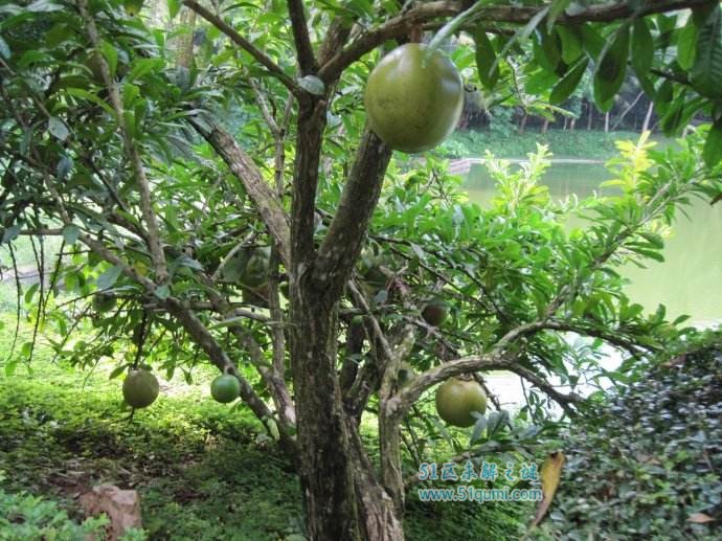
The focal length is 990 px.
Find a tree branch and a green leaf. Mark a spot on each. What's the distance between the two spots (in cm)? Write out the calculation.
Tree branch: at (353, 213), depth ≈ 236.6 cm
Green leaf: at (611, 69), depth ≈ 170.0 cm
Difference in the image plane ≈ 49.6 cm
Depth difference = 236.6 - 170.0 = 66.6 cm
Distance = sqrt(difference in the image plane^2 + depth difference^2) = sqrt(49.6^2 + 66.6^2) = 83.0 cm
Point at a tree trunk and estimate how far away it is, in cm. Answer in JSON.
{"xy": [317, 377], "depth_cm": 257.6}
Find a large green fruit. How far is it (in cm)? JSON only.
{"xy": [413, 98], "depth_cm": 194.1}
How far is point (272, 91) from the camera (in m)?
3.290
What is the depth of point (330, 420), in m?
2.617
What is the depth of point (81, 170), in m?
2.637
